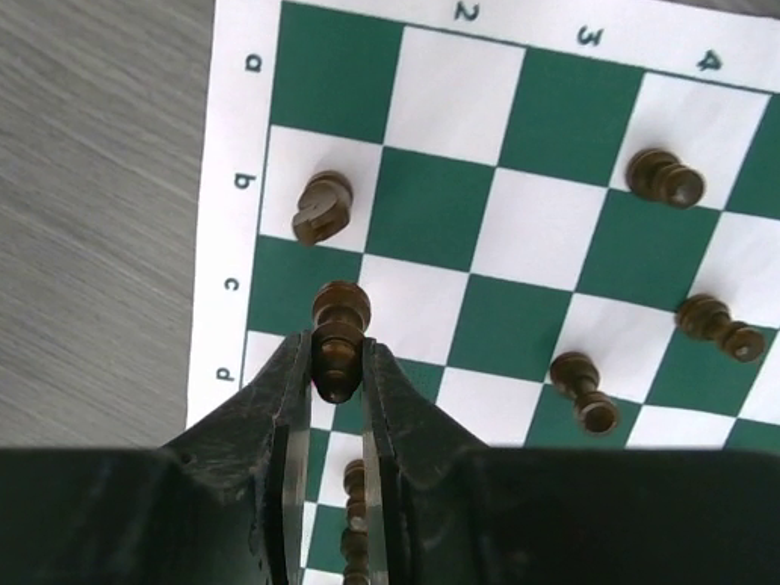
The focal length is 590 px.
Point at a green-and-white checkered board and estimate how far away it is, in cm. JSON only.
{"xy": [484, 102], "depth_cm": 18.2}
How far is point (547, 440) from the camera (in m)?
0.23
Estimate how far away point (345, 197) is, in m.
0.17
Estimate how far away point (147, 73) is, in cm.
18.6
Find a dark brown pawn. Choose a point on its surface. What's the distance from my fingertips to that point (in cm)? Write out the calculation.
Where the fingertips would meet: pixel (335, 353), depth ≈ 14.9 cm
Dark brown pawn: pixel (575, 374), depth ≈ 20.3 cm
Ahead = object depth - fingertip depth = 20.3 - 14.9 = 5.4 cm
Right of the fingertips ≈ 8.1 cm
Down from the fingertips ≈ 1.4 cm
Straight-line distance = √(ahead² + right² + down²) = √(5.4² + 8.1² + 1.4²) = 9.8 cm
